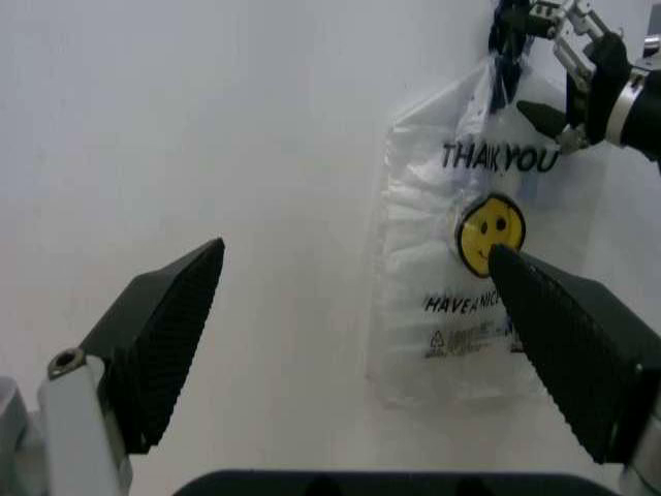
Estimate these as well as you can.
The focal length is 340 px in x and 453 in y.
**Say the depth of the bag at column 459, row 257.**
Looks like 44.3 cm.

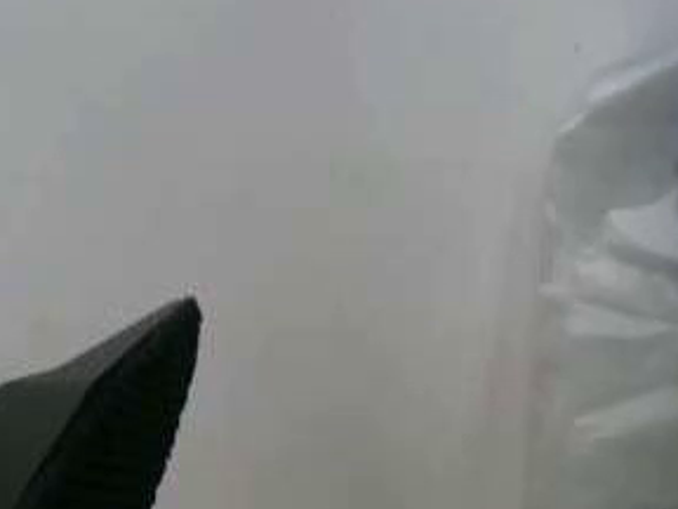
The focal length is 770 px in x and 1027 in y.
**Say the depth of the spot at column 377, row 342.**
Looks like 46.8 cm.

